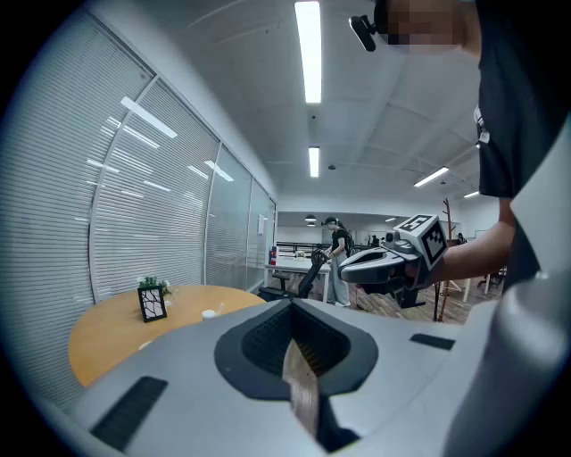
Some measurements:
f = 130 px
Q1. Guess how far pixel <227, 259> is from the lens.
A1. 1.90 m

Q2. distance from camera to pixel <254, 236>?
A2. 2.86 m

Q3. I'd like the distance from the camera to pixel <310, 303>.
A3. 0.10 m

